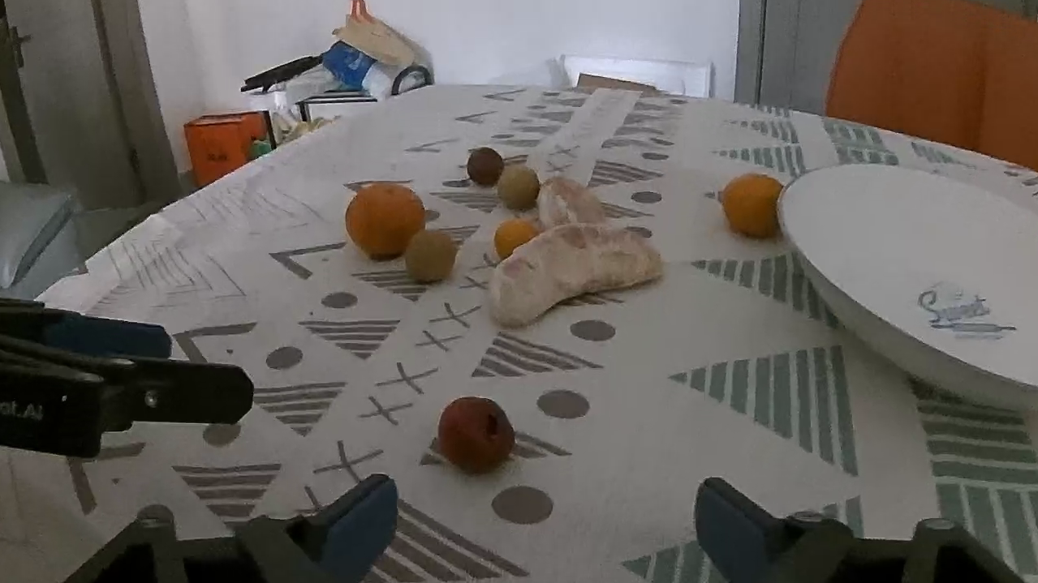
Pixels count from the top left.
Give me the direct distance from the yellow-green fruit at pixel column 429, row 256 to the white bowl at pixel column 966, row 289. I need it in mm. 287 mm
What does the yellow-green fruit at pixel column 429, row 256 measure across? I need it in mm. 26 mm
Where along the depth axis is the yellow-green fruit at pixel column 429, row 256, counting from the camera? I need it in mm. 296 mm
